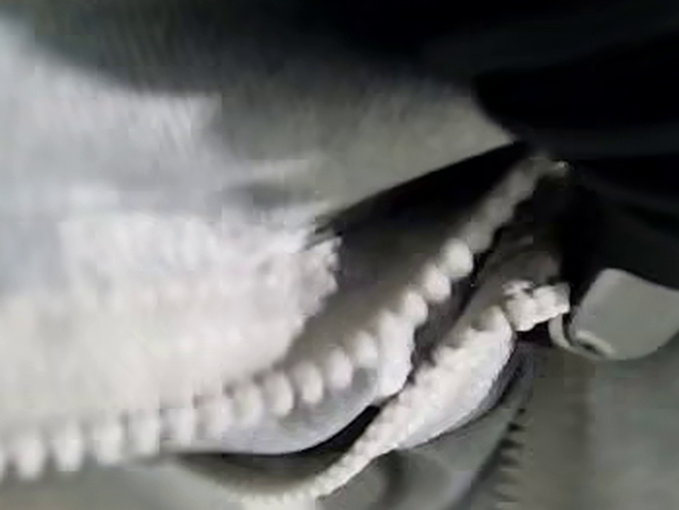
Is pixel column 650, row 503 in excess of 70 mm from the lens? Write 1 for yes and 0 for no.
1
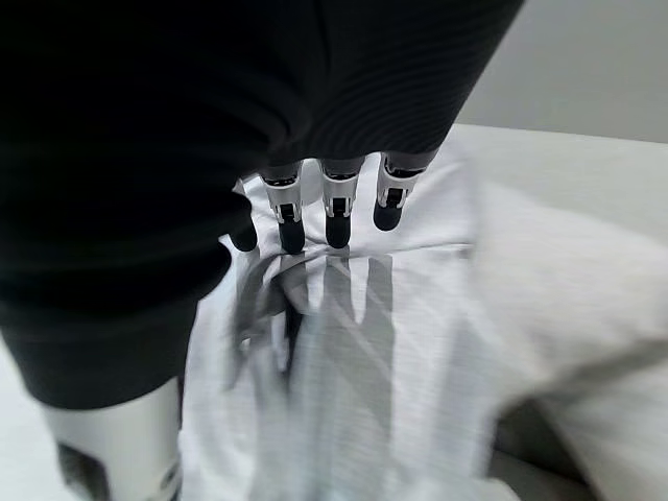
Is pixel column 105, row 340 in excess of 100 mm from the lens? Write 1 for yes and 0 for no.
0
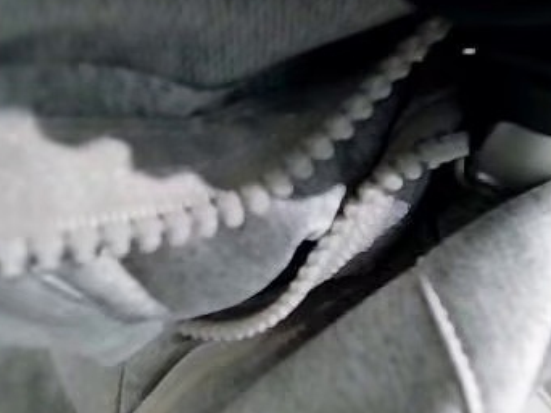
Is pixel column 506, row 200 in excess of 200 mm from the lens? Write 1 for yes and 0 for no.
0
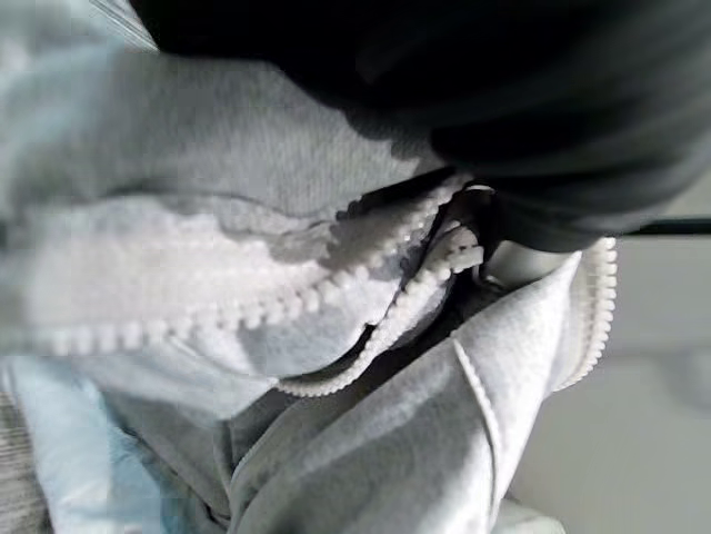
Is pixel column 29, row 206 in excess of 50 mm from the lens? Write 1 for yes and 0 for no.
1
